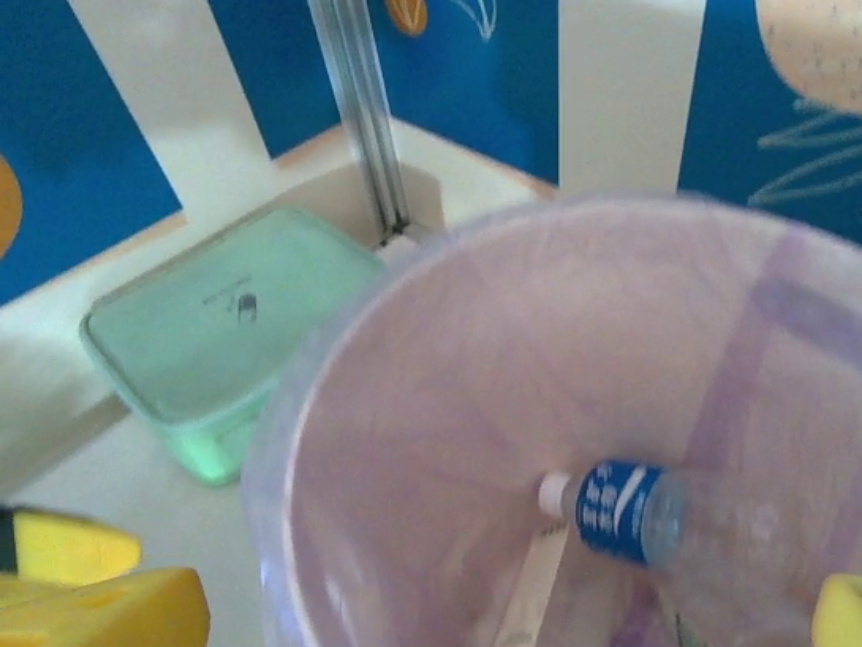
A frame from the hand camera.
Q1. Report fingertip-to-bin located at (318, 429) range. Reply in plain English.
A1. The Euclidean distance from the gripper fingertips to the bin located at (318, 429) is 15.6 cm.

